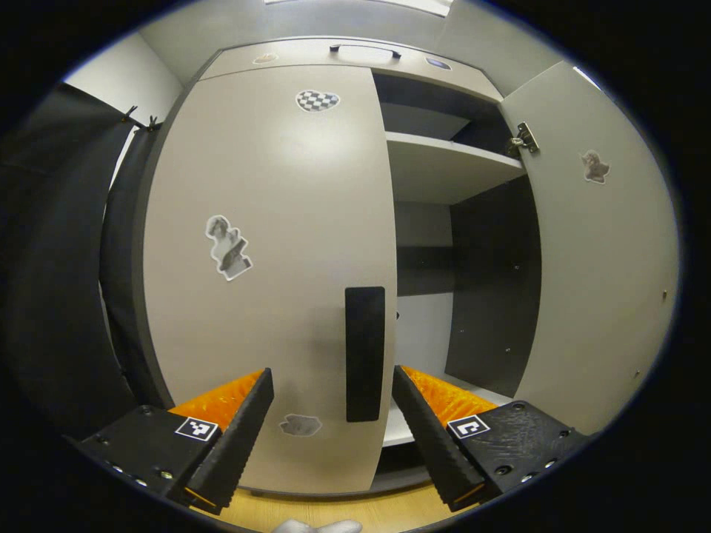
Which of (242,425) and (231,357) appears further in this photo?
(231,357)

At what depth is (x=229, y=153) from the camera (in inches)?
7.21

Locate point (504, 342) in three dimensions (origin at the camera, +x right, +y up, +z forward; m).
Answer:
(0.262, -0.146, 0.333)

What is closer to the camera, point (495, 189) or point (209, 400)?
point (209, 400)

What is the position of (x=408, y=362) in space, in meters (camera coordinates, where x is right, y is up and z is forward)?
(0.130, -0.258, 0.515)

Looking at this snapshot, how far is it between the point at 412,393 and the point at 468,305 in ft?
1.346

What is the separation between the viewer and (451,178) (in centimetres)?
34.2

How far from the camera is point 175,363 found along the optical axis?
0.558 feet

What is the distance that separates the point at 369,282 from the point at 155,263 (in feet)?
0.677

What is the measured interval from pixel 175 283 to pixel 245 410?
155 mm

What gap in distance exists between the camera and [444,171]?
0.317m

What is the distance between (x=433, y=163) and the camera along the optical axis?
292mm

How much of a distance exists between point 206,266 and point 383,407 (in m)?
0.233

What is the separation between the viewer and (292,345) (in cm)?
19.4

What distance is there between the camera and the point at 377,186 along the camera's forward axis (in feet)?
0.691

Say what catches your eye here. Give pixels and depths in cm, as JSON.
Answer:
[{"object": "black vertical handle", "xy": [364, 354], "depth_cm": 17.1}]

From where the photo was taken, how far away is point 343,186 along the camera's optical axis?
20.4 cm

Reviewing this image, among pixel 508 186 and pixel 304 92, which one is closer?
pixel 304 92
